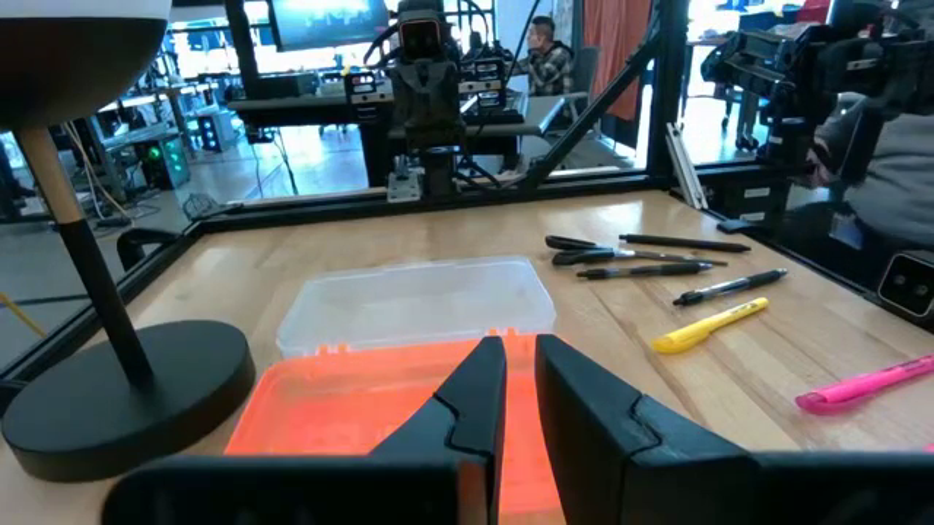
Would an on-camera flash light the pink highlighter located at (835, 398) more strongly than the black pen located at (753, 282)?
(a) yes
(b) no
-> a
Want the black pen located at (753, 282) farther from the image centre? Push it from which side, left or right?
(a) left
(b) right
-> a
Of the two upright gridlines in a rule-of-thirds overlay, which one, right or left, is more distant from the pink highlighter located at (835, 398)?
(a) right
(b) left
-> b
Suppose a robot must pull the black pen located at (753, 282), not push it, so it ends up further off-centre in the image. Which side of the black pen located at (753, 282) should the gripper hold, right or left?
(a) right
(b) left
-> a
Towing the black pen located at (753, 282) and the pink highlighter located at (835, 398) away from the lens together, is the black pen located at (753, 282) the trailing one?
(a) yes
(b) no
-> b
